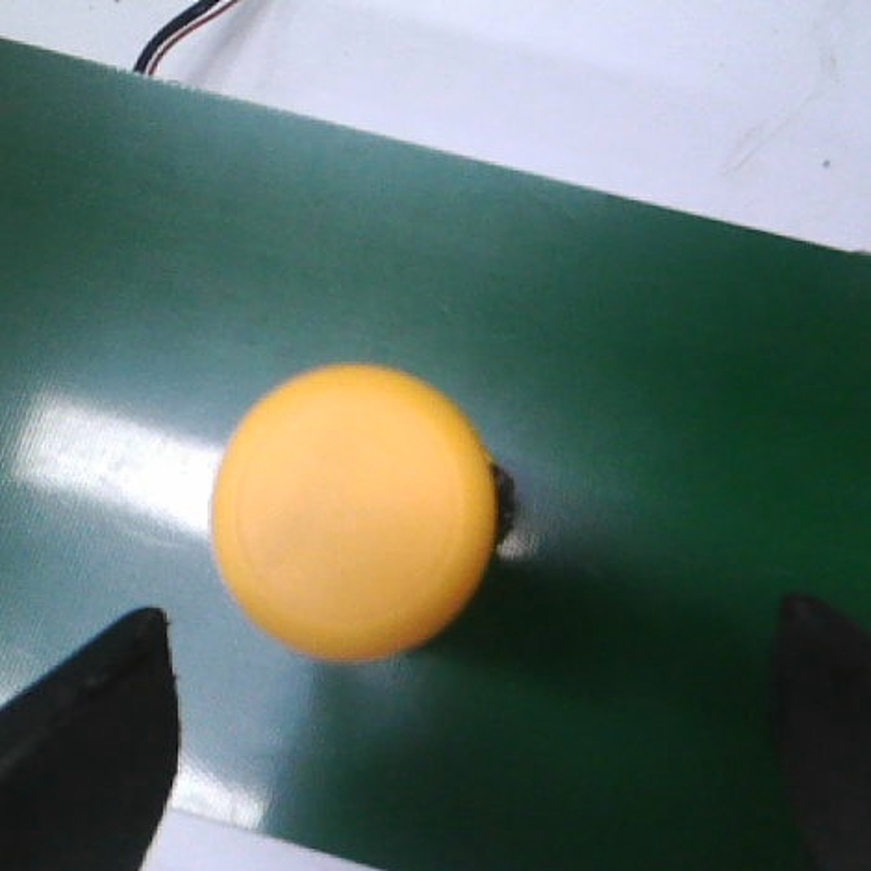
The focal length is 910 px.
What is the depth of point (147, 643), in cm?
10.4
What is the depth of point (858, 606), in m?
0.19
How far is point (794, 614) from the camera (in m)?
0.11
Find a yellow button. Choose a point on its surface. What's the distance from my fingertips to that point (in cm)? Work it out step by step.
Where the fingertips would meet: at (492, 673), depth ≈ 11.7 cm
Yellow button: at (353, 510), depth ≈ 10.9 cm
Ahead = object depth - fingertip depth = 10.9 - 11.7 = -0.8 cm
Right of the fingertips ≈ -1.7 cm
Down from the fingertips ≈ -2.1 cm
Total distance = √(ahead² + right² + down²) = √((-0.8)² + (-1.7)² + (-2.1)²) = 2.8 cm
